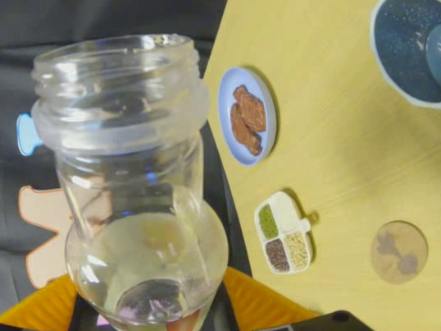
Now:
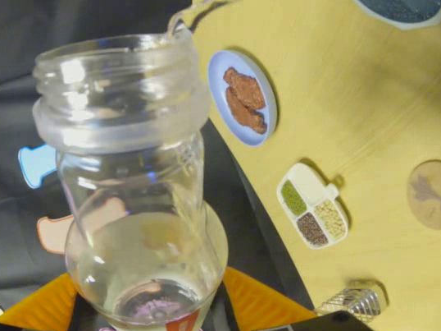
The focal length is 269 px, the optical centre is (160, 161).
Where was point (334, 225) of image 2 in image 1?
[299, 256]
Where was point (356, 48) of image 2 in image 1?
[367, 99]
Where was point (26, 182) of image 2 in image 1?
[19, 148]
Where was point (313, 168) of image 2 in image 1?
[294, 200]
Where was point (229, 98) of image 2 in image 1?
[233, 113]
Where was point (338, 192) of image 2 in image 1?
[311, 227]
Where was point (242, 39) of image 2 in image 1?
[260, 61]
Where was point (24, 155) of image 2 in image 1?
[22, 121]
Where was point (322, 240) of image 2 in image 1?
[284, 266]
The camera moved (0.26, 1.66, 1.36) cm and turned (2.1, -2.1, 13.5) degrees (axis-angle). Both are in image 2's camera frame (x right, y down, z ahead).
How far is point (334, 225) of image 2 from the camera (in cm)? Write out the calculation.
Same point in image 1: (299, 256)
Lens distortion: too large to triangulate
Depth ≈ 32.4 cm
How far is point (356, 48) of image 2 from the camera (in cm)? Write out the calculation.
Same point in image 1: (367, 99)
Lens distortion: too large to triangulate
Depth ≈ 19.9 cm
